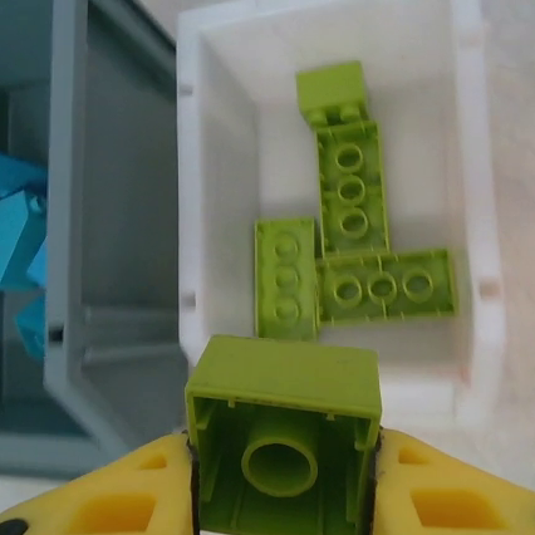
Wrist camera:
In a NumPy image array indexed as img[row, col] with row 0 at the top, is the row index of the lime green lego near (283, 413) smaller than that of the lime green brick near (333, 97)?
no
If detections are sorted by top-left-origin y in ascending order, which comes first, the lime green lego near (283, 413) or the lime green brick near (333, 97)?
the lime green brick
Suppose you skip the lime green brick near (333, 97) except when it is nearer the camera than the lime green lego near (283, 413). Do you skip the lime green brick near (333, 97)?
yes
